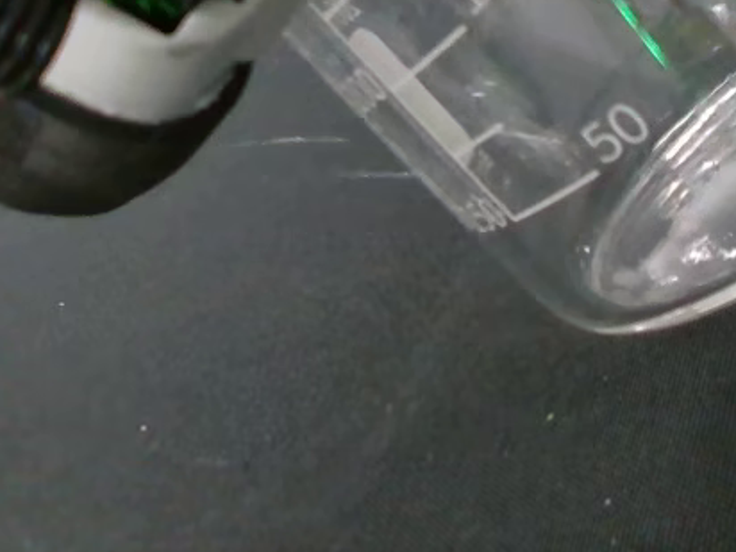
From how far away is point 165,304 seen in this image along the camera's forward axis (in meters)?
0.267

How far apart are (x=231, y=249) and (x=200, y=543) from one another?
100 millimetres

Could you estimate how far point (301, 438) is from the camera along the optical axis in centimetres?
19.0

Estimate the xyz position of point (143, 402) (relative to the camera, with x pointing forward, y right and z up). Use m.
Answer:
(0.234, -0.048, -0.027)

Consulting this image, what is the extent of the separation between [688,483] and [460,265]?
77 mm

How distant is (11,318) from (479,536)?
0.212 m

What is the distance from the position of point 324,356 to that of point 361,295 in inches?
0.64

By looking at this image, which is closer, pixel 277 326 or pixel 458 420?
pixel 458 420

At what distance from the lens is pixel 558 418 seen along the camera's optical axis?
157 millimetres

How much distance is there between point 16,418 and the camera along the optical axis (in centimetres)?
26.5

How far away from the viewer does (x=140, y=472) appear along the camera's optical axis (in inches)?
8.35

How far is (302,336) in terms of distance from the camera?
0.709 feet

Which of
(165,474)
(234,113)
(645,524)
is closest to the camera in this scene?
(645,524)

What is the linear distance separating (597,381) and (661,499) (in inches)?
1.04

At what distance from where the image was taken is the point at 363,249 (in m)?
0.229

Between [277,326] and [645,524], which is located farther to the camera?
[277,326]

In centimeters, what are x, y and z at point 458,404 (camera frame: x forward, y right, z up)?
(17.2, 1.4, -2.0)

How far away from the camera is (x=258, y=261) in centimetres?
25.4

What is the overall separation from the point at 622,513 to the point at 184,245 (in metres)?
0.175

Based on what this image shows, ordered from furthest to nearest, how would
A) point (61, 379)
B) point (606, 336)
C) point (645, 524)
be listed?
point (61, 379) > point (606, 336) > point (645, 524)

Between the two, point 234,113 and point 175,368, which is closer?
point 175,368

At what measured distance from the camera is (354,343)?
204 millimetres

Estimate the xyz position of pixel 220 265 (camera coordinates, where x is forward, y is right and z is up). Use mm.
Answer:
(265, -36, 3)
